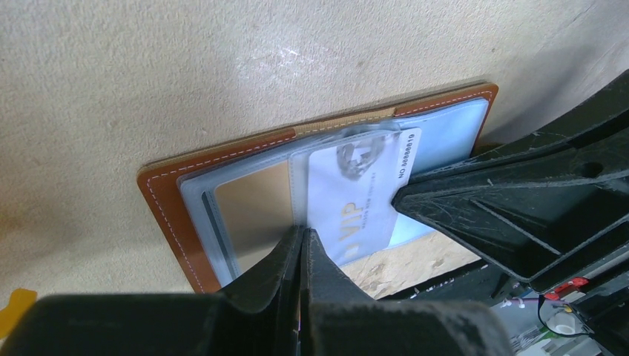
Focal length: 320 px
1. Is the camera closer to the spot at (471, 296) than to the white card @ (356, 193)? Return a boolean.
False
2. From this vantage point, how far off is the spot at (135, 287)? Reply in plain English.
5.6 inches from the camera.
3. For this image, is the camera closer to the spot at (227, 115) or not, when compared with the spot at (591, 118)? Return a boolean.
True
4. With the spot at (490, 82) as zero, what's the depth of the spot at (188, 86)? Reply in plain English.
I'd say -2.2 inches.
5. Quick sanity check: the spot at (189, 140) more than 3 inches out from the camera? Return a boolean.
True
